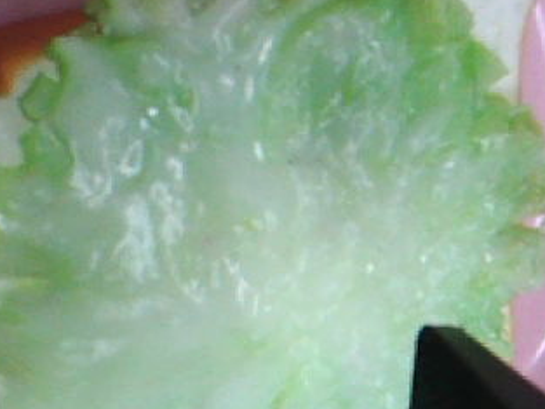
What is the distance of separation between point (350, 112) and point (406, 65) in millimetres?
13

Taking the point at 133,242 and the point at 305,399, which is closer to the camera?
the point at 133,242

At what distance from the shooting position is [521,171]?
171mm

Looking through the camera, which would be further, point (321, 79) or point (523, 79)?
point (523, 79)

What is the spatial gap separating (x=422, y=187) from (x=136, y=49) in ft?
0.20

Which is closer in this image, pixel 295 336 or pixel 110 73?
pixel 110 73

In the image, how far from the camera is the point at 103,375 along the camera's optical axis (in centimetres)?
15.3

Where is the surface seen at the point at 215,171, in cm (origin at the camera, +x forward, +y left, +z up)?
(14.8, 1.0, 0.6)

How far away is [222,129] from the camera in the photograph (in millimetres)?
144

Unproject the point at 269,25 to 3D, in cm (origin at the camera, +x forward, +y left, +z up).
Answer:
(14.1, 0.1, 3.0)

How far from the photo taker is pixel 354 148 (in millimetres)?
152

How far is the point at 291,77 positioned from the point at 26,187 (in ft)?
0.16

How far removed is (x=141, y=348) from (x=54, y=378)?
1.6 cm

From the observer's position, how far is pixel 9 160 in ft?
0.45

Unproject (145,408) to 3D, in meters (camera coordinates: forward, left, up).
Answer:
(0.158, 0.023, -0.037)

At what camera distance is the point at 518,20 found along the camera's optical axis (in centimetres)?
16.4

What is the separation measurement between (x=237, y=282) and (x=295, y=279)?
0.45 inches

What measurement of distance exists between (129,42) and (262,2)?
23mm

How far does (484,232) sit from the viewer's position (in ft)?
0.56

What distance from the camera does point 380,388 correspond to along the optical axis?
7.02 inches

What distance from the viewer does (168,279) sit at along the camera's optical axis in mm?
152
